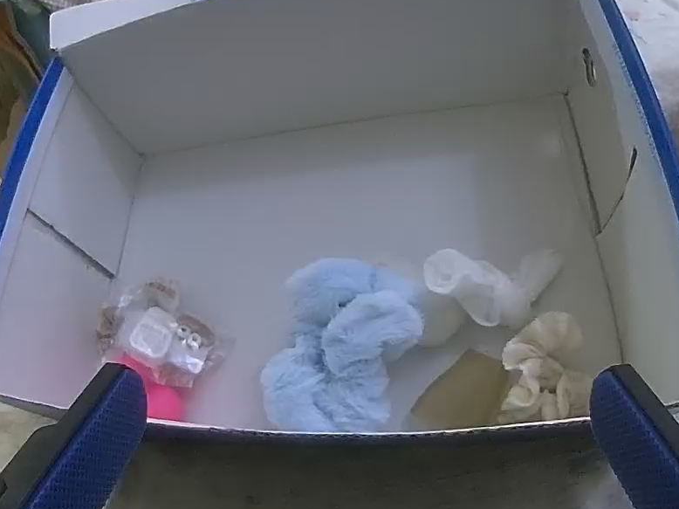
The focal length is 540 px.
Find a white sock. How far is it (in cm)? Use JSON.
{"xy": [486, 281], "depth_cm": 24.6}
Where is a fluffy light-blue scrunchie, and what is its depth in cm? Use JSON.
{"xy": [346, 342], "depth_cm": 21.7}
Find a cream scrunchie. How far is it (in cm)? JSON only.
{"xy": [543, 368], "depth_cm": 23.2}
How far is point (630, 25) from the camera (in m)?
0.490
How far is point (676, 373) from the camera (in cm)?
17.3
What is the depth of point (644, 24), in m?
0.486
